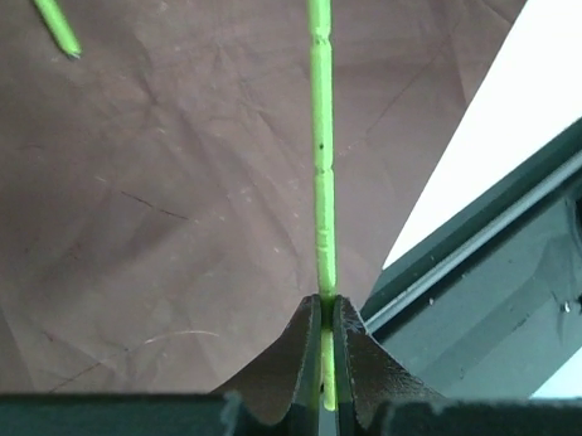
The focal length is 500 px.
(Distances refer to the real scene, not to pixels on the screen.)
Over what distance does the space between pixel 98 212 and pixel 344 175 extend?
0.336ft

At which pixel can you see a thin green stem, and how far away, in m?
(323, 129), 0.126 m

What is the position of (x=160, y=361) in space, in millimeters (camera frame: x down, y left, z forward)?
(60, 55, 209)

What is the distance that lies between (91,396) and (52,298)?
0.555 ft

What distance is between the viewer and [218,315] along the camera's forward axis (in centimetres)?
21.5

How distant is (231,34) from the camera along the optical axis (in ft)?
0.617

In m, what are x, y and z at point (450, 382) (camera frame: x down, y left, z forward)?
(0.101, -0.098, 0.291)

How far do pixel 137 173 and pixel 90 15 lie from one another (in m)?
0.053

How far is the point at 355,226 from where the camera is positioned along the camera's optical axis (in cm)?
23.3

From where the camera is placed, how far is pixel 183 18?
7.09 inches

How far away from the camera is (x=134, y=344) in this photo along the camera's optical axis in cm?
20.3

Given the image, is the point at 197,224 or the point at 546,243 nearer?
the point at 197,224

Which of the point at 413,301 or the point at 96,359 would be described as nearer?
the point at 96,359

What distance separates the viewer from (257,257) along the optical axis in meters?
0.216

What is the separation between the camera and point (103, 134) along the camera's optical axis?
0.587ft

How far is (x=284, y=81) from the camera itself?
20.1cm

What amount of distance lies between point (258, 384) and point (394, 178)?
0.171 meters

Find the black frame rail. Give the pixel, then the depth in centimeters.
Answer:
(532, 256), 29.6 centimeters

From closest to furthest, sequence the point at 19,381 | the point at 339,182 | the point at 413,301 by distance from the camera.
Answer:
the point at 19,381
the point at 339,182
the point at 413,301
